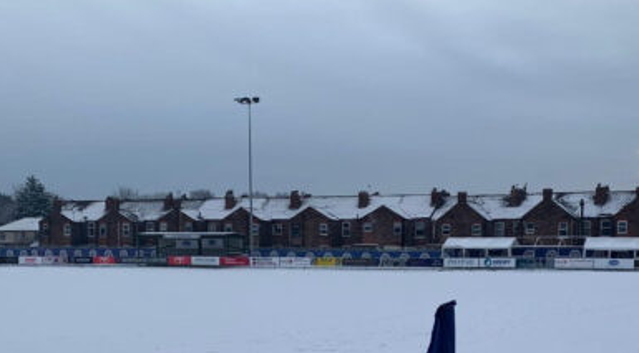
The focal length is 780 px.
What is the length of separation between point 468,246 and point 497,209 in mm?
6905

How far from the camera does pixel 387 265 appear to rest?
6355cm

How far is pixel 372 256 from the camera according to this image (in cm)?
6553

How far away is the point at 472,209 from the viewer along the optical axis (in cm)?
7593

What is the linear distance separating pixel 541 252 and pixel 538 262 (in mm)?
9363

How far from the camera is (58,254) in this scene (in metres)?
77.6

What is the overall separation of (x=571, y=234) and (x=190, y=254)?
117ft

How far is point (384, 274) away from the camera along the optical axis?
52.0 m

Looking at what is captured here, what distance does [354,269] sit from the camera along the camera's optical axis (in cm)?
6194

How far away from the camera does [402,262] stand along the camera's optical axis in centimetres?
6348

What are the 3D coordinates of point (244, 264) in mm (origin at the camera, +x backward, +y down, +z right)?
(-68061, 7608, -6361)

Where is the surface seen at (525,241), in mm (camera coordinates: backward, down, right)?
(-73156, 6242, 19822)

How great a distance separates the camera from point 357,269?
203ft

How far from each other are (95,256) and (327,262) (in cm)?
2355

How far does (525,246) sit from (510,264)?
836 cm

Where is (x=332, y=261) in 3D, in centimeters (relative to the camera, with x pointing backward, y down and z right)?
(-6548, 713, 115)

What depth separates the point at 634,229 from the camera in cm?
6870

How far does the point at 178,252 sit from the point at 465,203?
91.4 ft
